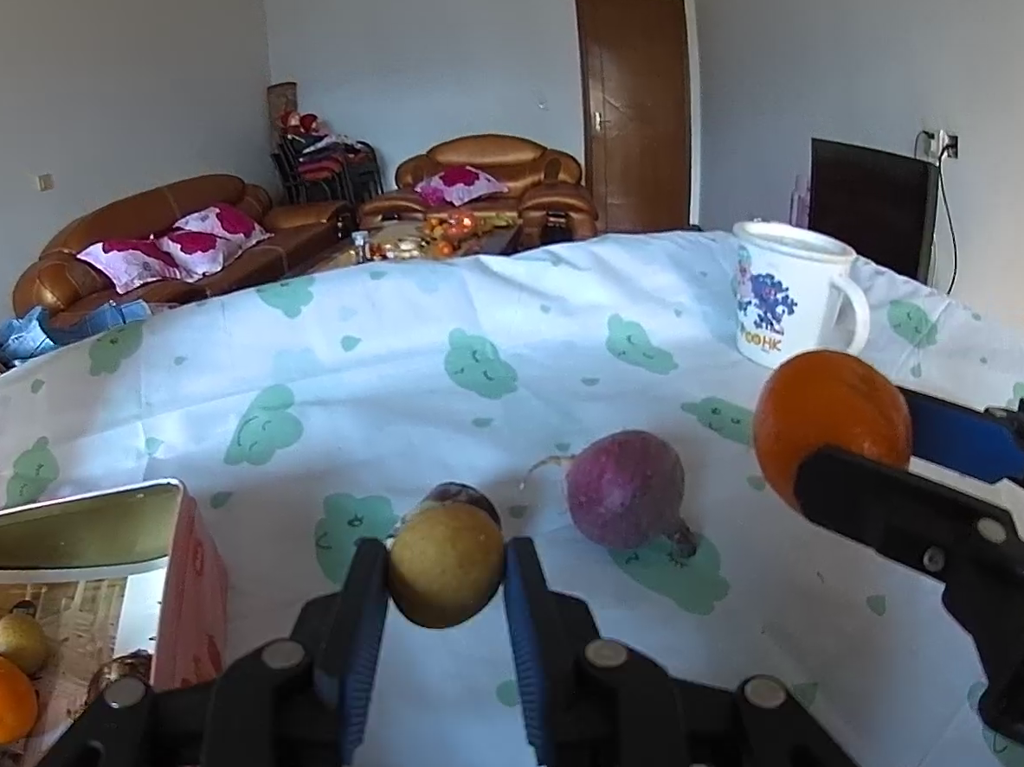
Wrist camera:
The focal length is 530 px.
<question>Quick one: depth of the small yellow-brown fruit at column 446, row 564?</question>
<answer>4.2 inches</answer>
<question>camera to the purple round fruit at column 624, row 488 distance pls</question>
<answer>7.5 inches</answer>
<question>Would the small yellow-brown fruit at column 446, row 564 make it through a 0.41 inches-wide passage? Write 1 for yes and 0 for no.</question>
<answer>0</answer>
